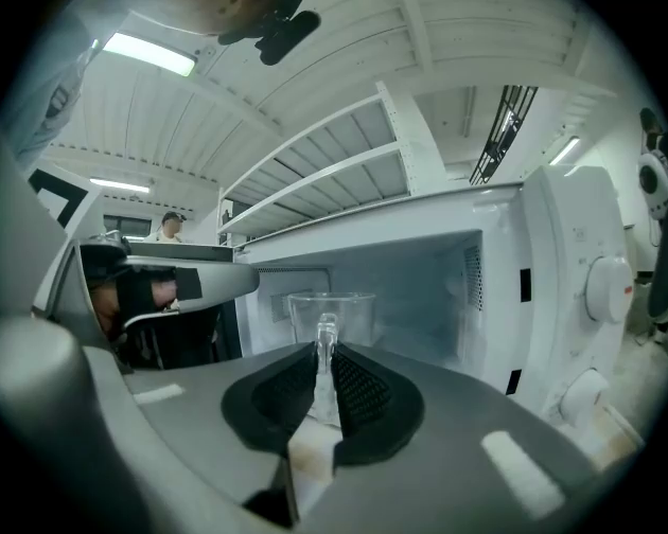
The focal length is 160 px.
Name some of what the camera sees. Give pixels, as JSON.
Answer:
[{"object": "microwave", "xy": [547, 250]}, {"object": "cup", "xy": [352, 316]}]

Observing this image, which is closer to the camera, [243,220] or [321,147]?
[321,147]

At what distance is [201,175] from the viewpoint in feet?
7.398

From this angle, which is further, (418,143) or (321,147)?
(321,147)

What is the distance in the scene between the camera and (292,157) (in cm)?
113.8

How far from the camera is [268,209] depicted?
3.882ft

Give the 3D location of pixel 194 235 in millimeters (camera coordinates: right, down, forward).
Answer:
(-4018, -891, 3693)

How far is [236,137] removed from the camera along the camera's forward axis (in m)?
1.666

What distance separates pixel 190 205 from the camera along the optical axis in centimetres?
314.7

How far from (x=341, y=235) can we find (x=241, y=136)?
2707mm

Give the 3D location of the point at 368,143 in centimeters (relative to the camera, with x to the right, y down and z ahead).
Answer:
(27.1, -96.3, 104.8)

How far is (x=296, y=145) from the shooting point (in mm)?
1009

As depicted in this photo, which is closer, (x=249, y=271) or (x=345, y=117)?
(x=249, y=271)

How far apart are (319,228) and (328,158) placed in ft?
4.515

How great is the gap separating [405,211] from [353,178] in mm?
934

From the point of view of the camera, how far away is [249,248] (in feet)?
0.707

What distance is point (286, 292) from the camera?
31.8 centimetres

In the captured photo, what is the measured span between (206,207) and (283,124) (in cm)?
318.5
